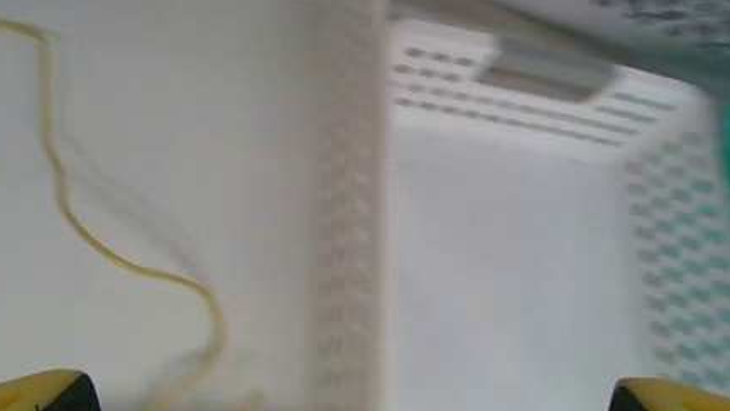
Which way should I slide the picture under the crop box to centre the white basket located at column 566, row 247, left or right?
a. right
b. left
b. left
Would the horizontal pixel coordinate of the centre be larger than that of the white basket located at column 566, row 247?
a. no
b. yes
a. no
